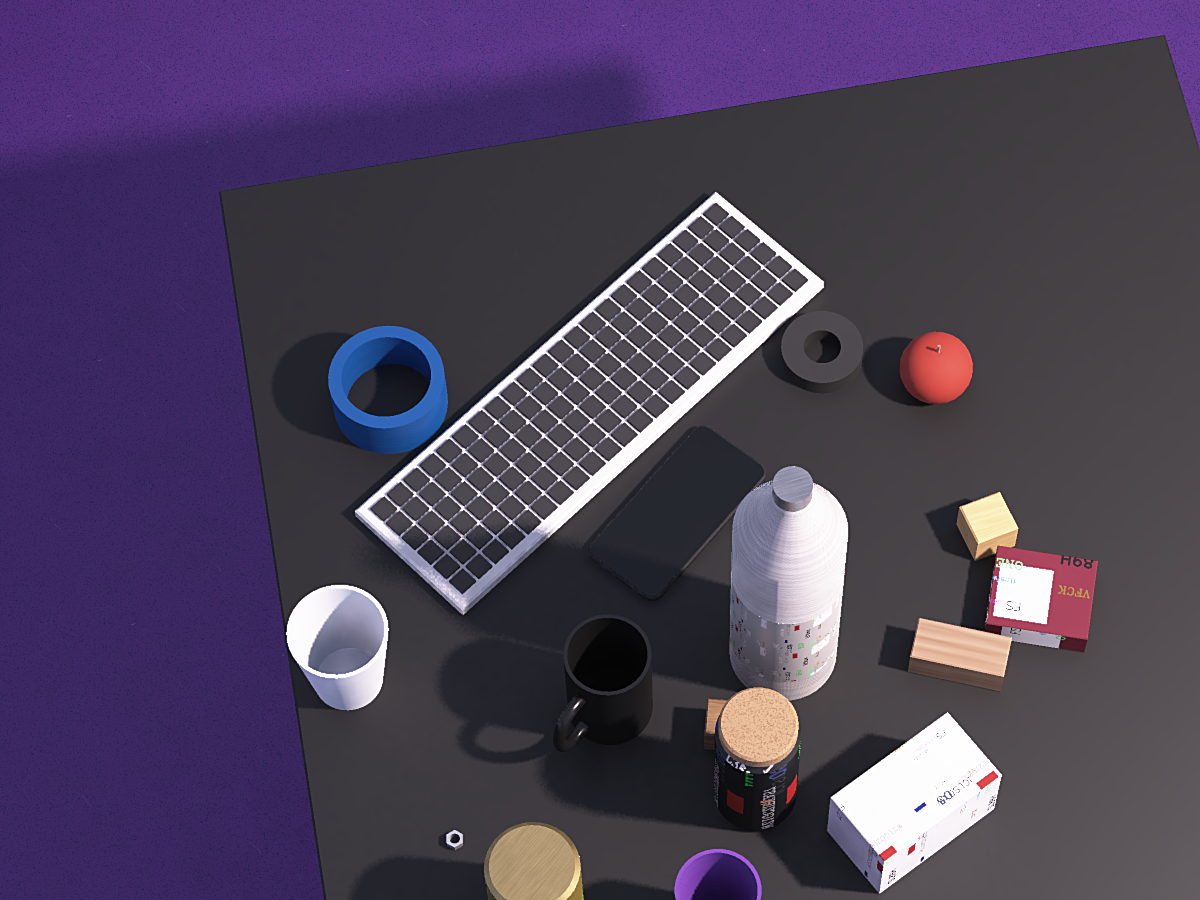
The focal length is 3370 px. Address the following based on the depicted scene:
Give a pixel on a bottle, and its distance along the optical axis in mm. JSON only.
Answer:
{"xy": [787, 584], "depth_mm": 2546}

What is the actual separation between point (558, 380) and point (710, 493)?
165mm

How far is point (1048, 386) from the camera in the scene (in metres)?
2.874

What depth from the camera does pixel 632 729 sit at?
2720mm

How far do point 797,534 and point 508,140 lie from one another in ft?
5.214

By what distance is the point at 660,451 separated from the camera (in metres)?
2.855

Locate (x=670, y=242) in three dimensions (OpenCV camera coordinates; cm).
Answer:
(6.1, -18.0, 293.1)

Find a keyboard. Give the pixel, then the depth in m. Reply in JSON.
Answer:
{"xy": [588, 402], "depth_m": 2.859}

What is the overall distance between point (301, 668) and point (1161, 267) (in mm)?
831

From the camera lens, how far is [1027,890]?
267.2 centimetres

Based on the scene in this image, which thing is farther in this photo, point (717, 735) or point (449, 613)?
point (449, 613)

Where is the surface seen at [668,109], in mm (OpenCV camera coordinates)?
(82, -408, 4038)

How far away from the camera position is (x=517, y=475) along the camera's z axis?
282.9 cm

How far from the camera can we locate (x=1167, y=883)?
2.672 m

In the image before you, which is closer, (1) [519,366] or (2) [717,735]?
(2) [717,735]

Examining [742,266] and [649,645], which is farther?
[742,266]

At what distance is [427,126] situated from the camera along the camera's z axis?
403.6cm

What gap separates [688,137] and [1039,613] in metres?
0.554

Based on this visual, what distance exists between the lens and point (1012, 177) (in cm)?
296.8
